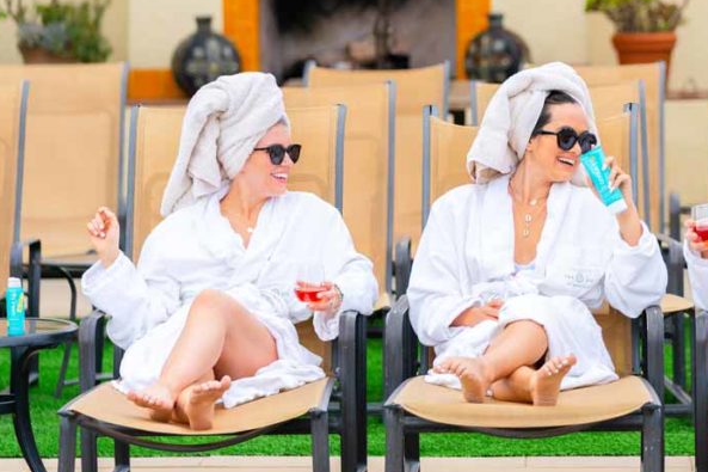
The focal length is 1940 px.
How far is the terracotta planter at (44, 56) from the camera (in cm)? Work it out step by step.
Endpoints: (21, 58), (75, 58)
Physical span ≈ 33.3 cm
Span in pixels = 75 - 21 = 54 px
Distance from the camera = focal length * physical span / span in pixels = 1940 * 33.3 / 54 = 1196.3 cm
